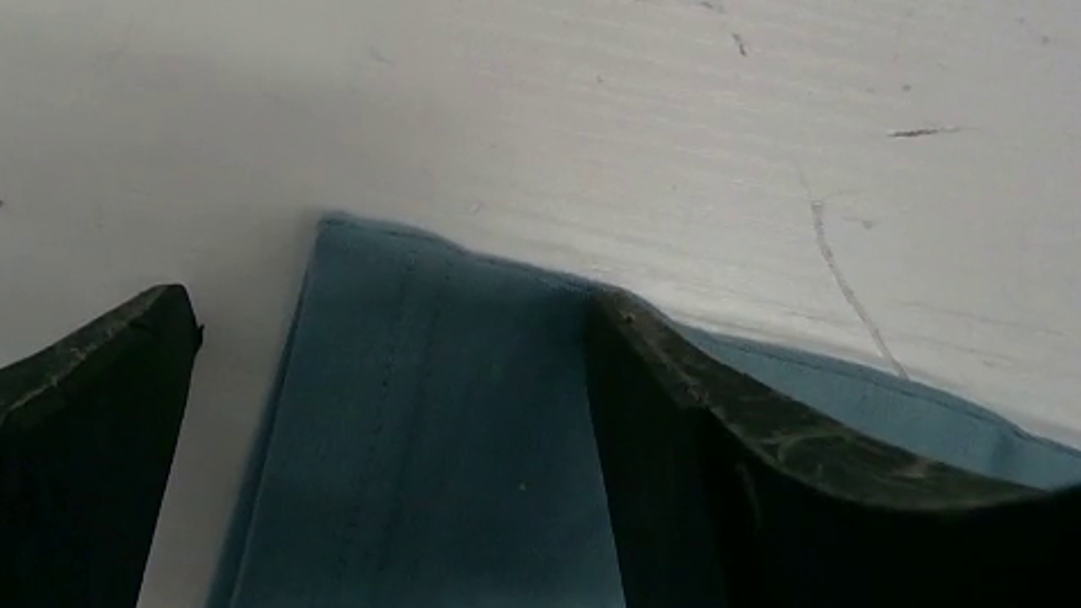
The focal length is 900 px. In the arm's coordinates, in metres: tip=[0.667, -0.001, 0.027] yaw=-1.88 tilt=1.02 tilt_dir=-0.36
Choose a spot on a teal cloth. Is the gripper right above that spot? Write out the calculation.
Teal cloth: at (422, 586)
Where the gripper would land: (384, 310)
Gap right in the picture ≈ 0.007 m
Gap up in the picture ≈ -0.046 m
Picture right, in the arm's axes = (cos(yaw), sin(yaw)) = (cos(-1.88), sin(-1.88)) = (-0.304, -0.953)
Picture up, in the arm's axes = (-sin(yaw), cos(yaw)) = (0.953, -0.304)
Move = gap right × picture right + gap up × picture up = 0.007 × (-0.304, -0.953) + (-0.046) × (0.953, -0.304) = (-0.046, 0.007) m
Target = tip + move = (0.667, -0.001) + (-0.046, 0.007) = (0.621, 0.006) m
Length of the move = √((-0.046)² + 0.007²) = 0.047 m
Lined up (within 0.02 m)? 0.047 ≥ 0.02, so no
